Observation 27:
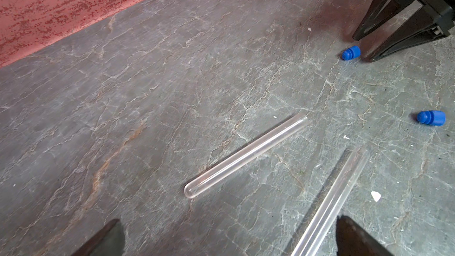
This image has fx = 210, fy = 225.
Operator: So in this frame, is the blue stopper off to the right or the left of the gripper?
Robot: right
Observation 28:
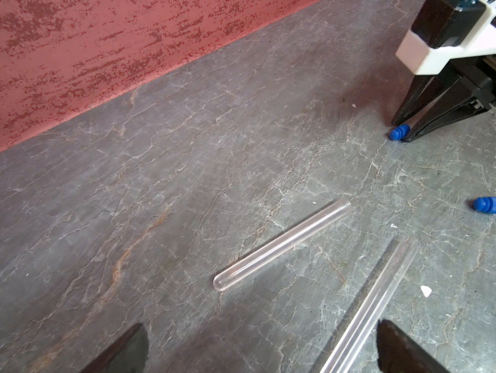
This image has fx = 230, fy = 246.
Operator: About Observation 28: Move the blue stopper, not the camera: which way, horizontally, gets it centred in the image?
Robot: left
